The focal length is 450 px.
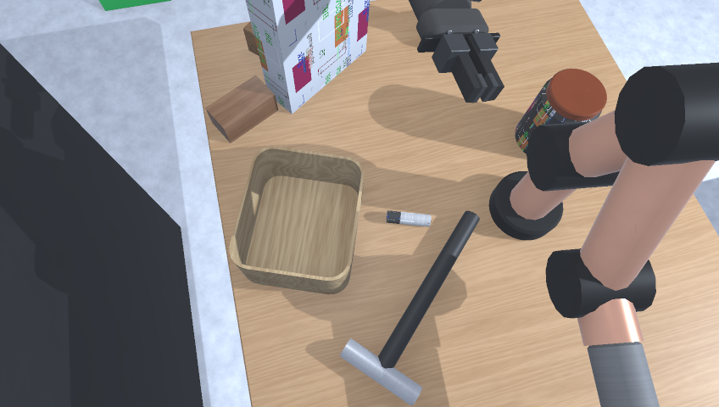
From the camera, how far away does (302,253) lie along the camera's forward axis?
0.649 m

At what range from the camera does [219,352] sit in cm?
141.9

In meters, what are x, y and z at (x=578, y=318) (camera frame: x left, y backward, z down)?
(-0.251, -0.512, 0.131)

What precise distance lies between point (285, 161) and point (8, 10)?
201.8 cm

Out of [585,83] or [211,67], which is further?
[211,67]

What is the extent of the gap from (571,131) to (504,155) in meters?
0.225

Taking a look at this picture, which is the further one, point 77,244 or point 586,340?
point 77,244

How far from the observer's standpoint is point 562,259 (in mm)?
512

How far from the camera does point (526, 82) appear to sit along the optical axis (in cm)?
78.7

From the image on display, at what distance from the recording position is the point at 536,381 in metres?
0.598

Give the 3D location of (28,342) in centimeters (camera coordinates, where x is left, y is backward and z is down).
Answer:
(46.8, -63.4, 19.6)

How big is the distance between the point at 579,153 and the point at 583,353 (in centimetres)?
30.3

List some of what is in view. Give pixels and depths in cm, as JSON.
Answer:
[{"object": "battery", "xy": [408, 218], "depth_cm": 66.1}, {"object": "jar", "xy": [563, 103], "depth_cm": 61.3}, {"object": "bin", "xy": [298, 220], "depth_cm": 66.8}, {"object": "hammer", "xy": [410, 320], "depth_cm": 59.7}]

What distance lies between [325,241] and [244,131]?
0.226 meters

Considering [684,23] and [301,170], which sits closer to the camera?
[301,170]

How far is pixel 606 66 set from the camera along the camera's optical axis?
2.651ft

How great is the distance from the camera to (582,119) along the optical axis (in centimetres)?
61.5

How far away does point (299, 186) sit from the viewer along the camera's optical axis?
68.9cm
